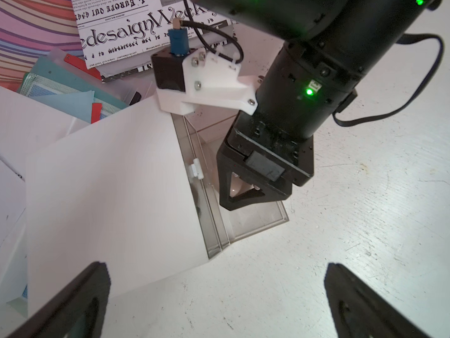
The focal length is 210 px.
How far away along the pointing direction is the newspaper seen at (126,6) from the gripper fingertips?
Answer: The newspaper seen at (126,6): 35.2 centimeters.
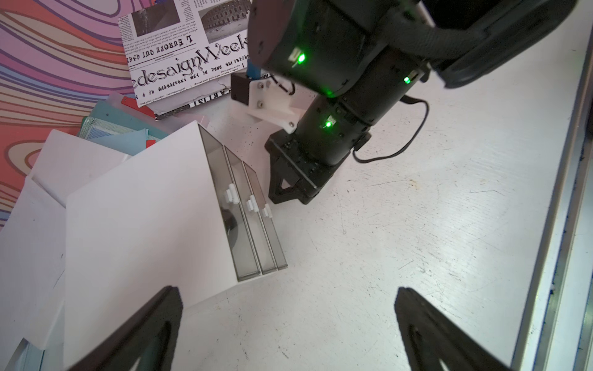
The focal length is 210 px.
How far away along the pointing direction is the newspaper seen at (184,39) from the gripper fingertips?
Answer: The newspaper seen at (184,39): 36.5 centimeters.
